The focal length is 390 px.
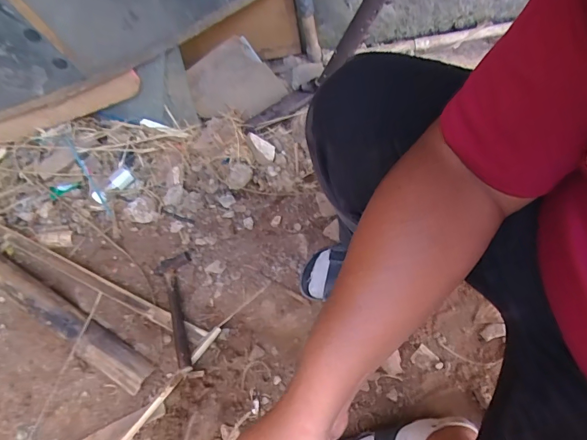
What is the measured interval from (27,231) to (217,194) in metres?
0.429

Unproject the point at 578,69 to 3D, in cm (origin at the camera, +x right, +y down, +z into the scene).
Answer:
(16.5, -8.7, 21.2)

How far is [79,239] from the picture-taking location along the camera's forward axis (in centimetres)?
88.1

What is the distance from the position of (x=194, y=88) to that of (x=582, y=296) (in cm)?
83.2

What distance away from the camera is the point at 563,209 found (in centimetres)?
30.0

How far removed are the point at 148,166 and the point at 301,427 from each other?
2.497 feet

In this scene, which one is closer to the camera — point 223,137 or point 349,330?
point 349,330

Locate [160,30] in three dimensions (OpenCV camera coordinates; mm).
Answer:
(-267, -382, 799)

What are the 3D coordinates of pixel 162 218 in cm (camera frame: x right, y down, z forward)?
(-28.3, -0.3, 86.8)

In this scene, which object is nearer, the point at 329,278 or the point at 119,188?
the point at 329,278

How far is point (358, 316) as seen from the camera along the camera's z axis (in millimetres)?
291

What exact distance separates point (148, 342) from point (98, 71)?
0.564 meters

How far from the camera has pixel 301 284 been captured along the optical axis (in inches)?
29.91

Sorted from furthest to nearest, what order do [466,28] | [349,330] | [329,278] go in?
[466,28] > [329,278] > [349,330]

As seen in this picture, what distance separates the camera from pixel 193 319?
786 mm

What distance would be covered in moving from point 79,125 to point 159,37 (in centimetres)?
30.1

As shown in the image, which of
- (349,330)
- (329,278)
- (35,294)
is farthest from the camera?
(35,294)

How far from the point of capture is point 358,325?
29.2 cm

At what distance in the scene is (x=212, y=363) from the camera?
0.733m

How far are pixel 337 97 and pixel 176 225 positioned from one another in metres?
0.572

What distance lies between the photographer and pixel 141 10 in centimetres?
74.0

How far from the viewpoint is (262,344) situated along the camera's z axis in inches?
28.80
